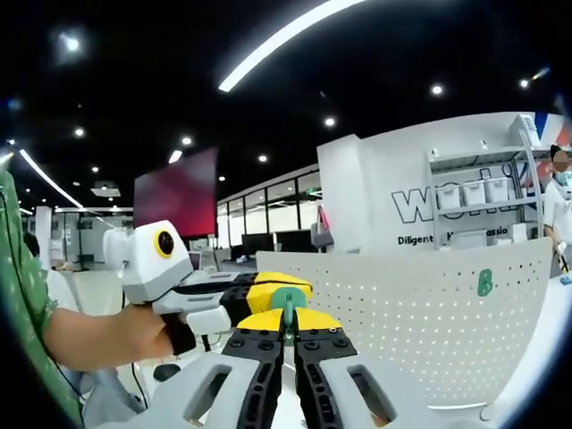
camera-to-point (429, 298) distance	0.2 m
point (411, 205) farther than point (371, 344) by	1.9 m
point (279, 67)-to-point (226, 229) depth gap	4.7 m
point (259, 230) distance from lens	5.2 m
point (226, 229) distance from point (438, 172)	6.2 m
camera-to-point (438, 172) distance	1.9 m
Distance (point (371, 344), point (411, 205))	2.5 m
